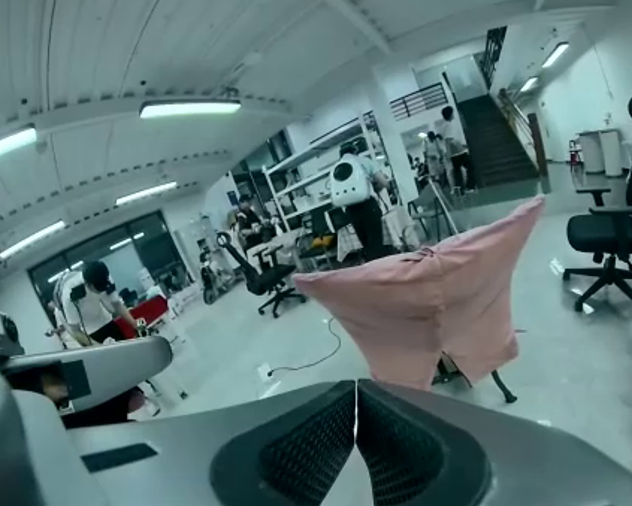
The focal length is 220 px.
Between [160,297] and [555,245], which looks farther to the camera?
[160,297]

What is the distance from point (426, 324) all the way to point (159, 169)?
4860mm

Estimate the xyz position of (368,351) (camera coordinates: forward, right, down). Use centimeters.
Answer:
(68.4, 16.5, 32.4)

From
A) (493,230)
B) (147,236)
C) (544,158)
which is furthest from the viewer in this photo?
(147,236)

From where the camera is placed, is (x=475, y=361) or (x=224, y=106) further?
(x=224, y=106)

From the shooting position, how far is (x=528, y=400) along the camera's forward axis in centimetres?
58.1

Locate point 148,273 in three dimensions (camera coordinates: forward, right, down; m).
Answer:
(4.663, -3.791, 0.410)

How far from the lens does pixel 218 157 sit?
4685 mm

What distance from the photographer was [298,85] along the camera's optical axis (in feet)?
10.375

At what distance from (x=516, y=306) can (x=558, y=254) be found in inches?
36.13

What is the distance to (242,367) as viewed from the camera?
182.8 cm

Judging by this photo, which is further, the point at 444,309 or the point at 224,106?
the point at 224,106

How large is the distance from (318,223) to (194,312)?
3187mm

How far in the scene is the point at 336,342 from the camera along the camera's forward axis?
1644 mm

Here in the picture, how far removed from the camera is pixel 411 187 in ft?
9.937

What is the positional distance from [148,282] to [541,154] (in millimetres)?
8591

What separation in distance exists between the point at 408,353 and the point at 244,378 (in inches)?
61.12

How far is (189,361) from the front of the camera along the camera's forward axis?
7.779 feet

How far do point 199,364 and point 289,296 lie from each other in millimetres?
1276

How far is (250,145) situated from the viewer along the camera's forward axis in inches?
180.32

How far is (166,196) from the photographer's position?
521.7 cm

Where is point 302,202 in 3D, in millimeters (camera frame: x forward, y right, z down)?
(4043, -249, -905)

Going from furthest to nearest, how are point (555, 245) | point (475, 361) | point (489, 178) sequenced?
1. point (489, 178)
2. point (555, 245)
3. point (475, 361)
